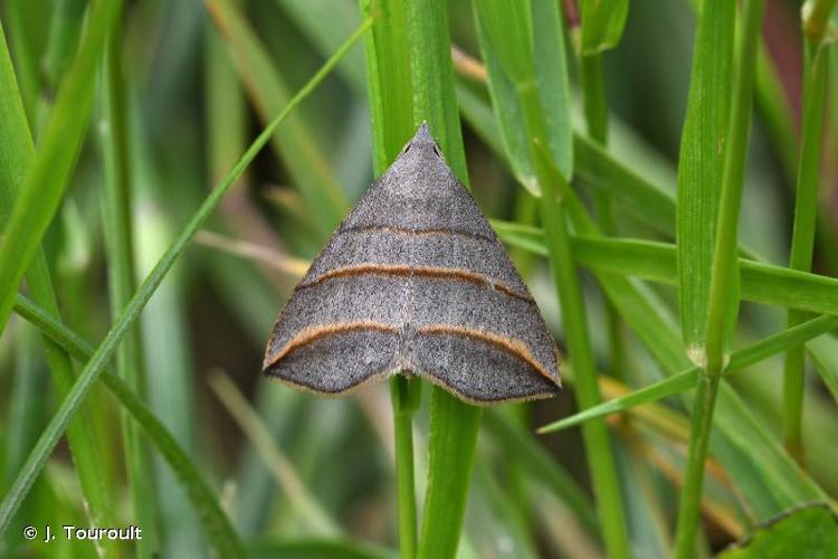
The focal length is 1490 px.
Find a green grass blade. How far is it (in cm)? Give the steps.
Pixel: (124, 281)
Edge pixels: (111, 35), (146, 553)
Size in the image = sqrt((146 - 111)^2 + (553 - 35)^2) = 519 px
Physical size: about 3.2 cm
Distance = focal length * physical size / size in the image = 1490 * 3.2 / 519 = 9.2 cm
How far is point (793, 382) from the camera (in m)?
0.086
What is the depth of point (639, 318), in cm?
9.0
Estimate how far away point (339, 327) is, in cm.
8.0
